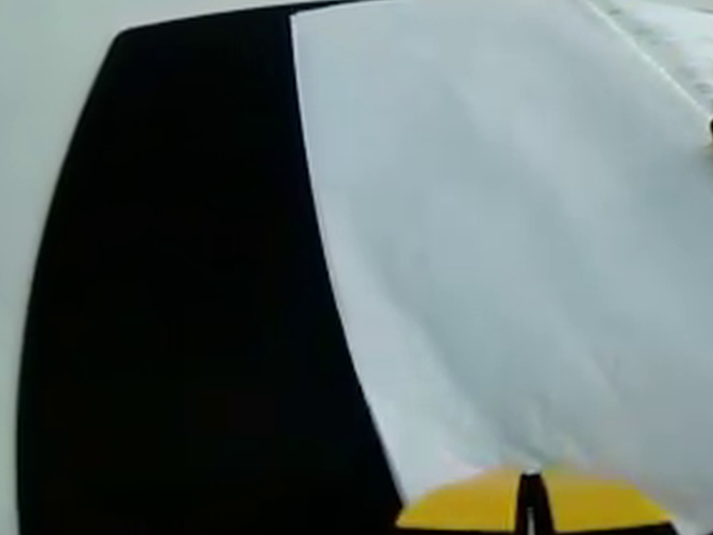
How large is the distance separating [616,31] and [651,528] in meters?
0.276

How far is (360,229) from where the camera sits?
0.577ft

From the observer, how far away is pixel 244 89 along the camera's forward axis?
0.233m

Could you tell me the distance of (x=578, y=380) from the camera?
13.6 cm

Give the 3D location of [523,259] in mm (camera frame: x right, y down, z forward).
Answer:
(53, -2, 163)

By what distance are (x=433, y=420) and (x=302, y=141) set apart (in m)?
0.123

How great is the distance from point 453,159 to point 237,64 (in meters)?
0.126

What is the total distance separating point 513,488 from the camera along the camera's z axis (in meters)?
0.097

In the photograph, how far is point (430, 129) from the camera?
0.681 ft

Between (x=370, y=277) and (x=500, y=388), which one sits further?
(x=370, y=277)

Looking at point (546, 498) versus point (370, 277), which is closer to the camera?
point (546, 498)

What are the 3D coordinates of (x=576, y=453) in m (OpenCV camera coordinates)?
(0.054, 0.049, 0.123)

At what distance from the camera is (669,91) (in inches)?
8.60

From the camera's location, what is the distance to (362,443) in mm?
132

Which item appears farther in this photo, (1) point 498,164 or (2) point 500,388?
(1) point 498,164

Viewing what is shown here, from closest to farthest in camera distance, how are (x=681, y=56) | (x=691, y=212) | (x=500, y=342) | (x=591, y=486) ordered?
(x=591, y=486) < (x=500, y=342) < (x=691, y=212) < (x=681, y=56)

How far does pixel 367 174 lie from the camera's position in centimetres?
19.2

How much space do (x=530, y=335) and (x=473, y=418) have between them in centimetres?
3.2

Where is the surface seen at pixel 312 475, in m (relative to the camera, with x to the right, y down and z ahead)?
(-0.014, 0.052, 0.127)

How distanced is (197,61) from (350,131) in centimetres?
10.5

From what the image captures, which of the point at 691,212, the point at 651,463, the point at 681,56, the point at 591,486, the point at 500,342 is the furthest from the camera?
the point at 681,56

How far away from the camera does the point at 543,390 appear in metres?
0.135

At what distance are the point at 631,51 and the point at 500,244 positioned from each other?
0.541 ft
